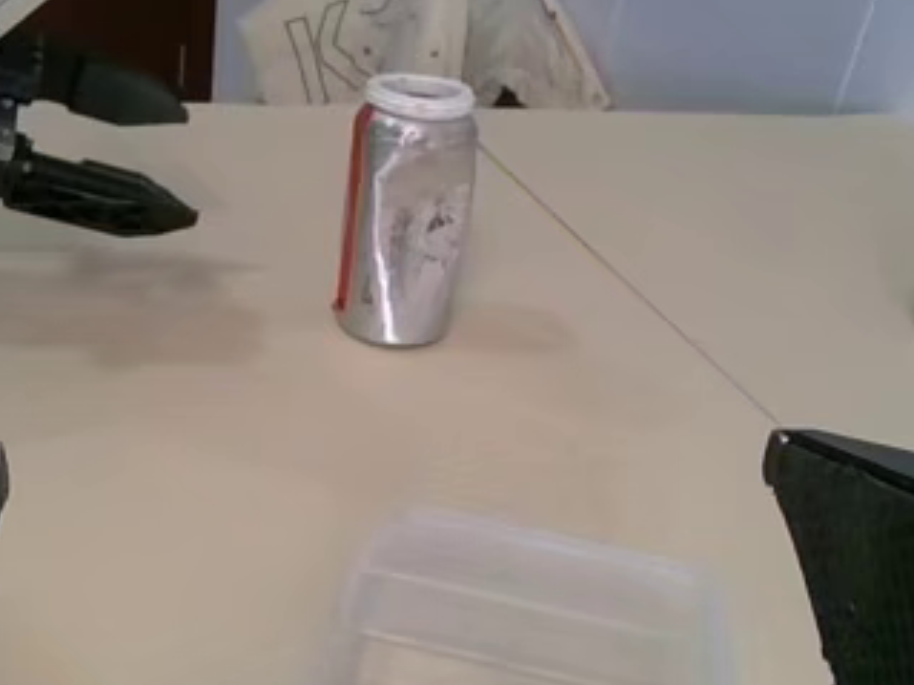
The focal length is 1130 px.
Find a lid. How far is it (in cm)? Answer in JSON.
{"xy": [411, 96], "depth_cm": 44.8}
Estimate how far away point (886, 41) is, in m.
0.93
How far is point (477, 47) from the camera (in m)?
1.38
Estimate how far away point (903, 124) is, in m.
0.90
